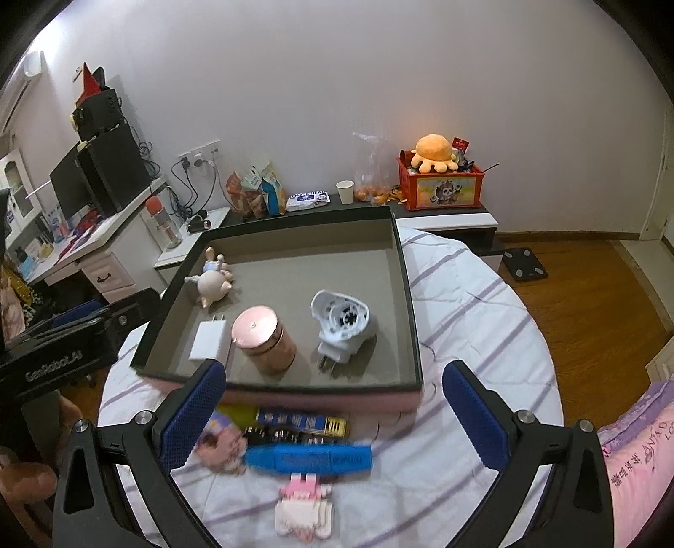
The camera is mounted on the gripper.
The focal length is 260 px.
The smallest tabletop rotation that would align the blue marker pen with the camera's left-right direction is 2°.
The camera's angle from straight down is 47°.
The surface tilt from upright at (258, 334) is 87°.
